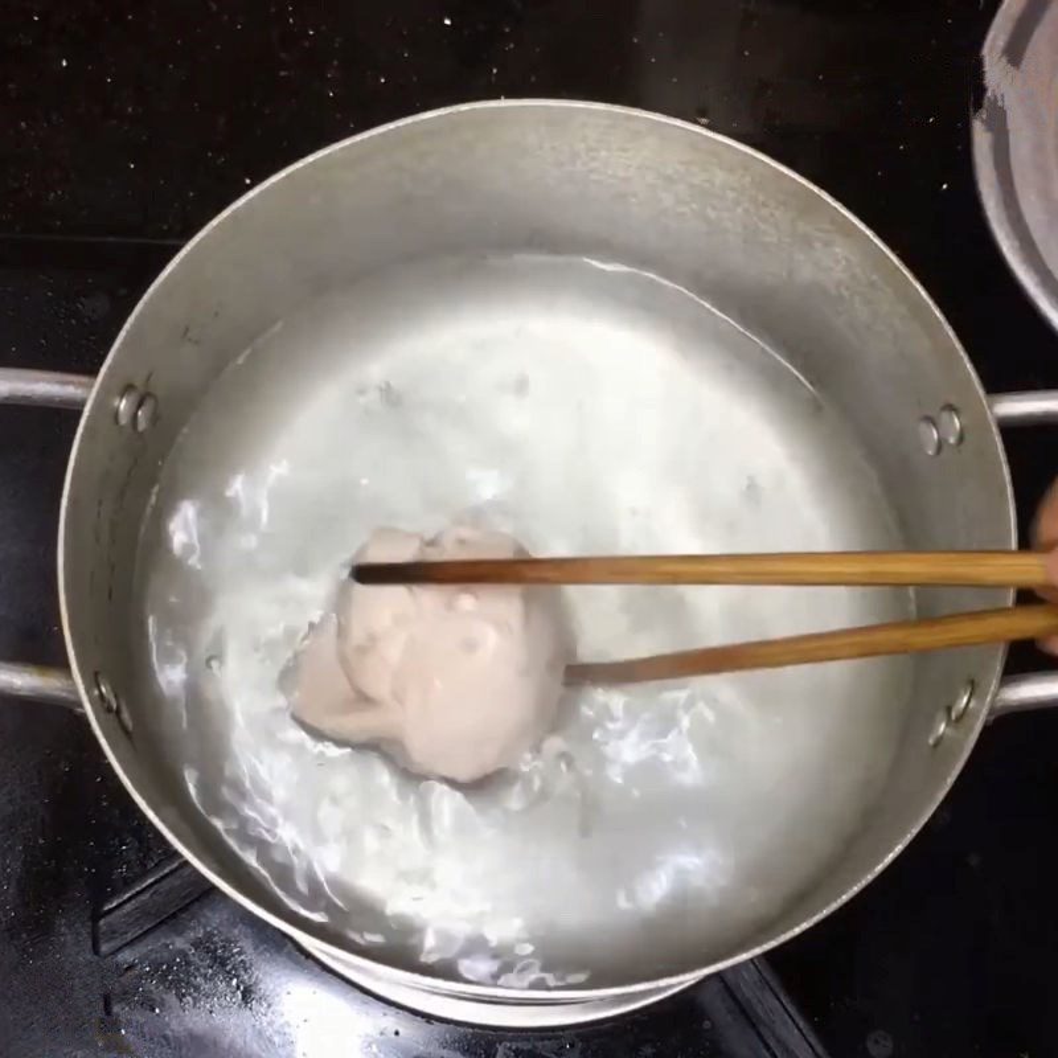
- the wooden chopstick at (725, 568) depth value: 16.7 in.
